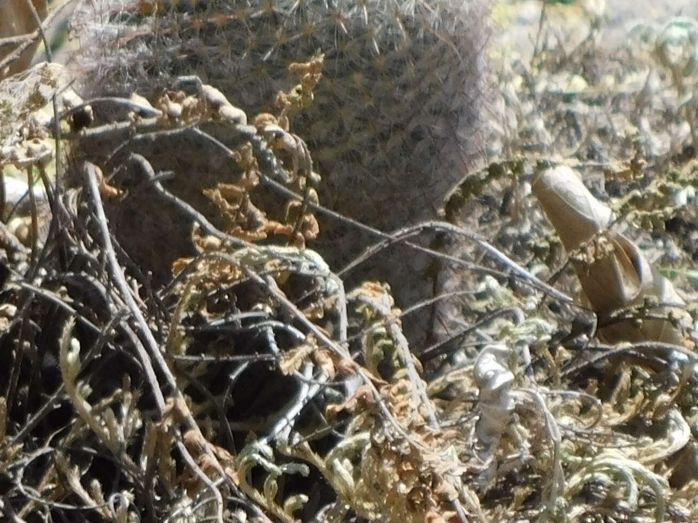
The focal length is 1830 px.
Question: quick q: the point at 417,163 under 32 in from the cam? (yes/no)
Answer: yes

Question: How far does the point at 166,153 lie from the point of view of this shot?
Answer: 16.9 in

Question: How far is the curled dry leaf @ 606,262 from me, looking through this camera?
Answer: 16.7 in

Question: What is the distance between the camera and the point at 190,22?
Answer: 16.6 in

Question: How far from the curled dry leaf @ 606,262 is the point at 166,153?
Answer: 4.1 in

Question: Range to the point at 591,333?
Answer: 16.3 in

